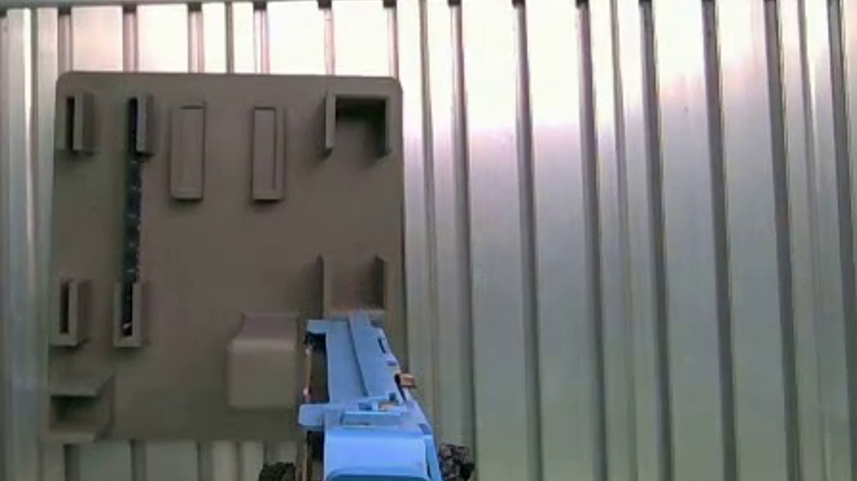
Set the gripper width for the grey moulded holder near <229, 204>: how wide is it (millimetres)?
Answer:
204 mm
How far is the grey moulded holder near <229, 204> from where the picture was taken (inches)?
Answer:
17.5 in
